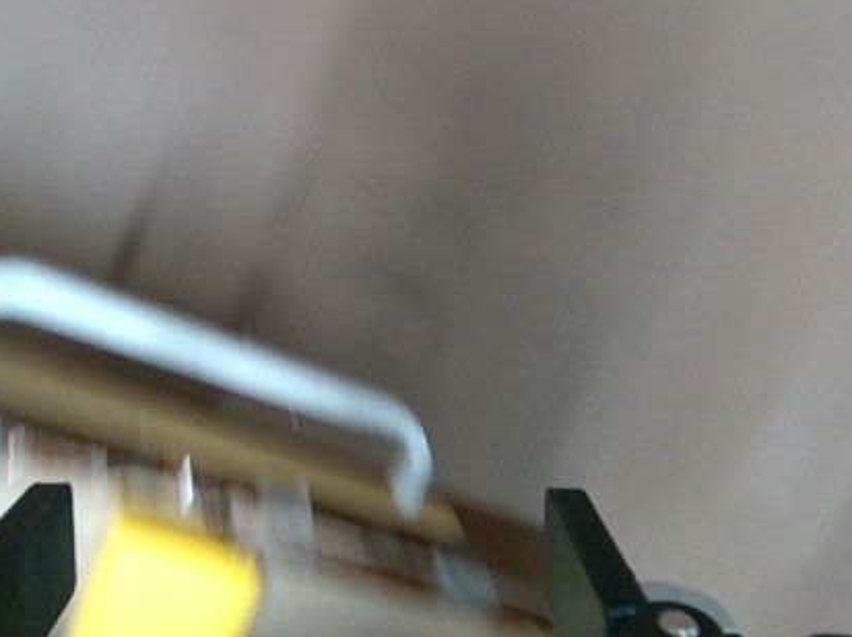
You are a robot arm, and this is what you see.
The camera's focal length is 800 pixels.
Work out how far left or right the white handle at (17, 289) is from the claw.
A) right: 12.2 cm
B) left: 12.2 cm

B)

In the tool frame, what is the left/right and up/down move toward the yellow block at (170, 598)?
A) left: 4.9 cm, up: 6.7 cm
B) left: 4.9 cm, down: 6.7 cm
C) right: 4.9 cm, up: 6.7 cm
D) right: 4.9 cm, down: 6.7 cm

B)

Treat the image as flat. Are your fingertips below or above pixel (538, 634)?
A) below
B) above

B)

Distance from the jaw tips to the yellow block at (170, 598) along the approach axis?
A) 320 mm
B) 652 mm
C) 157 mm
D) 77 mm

D)

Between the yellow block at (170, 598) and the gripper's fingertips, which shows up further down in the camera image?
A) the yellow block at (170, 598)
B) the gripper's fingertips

A)

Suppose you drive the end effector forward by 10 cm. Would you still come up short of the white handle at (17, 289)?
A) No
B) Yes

B)

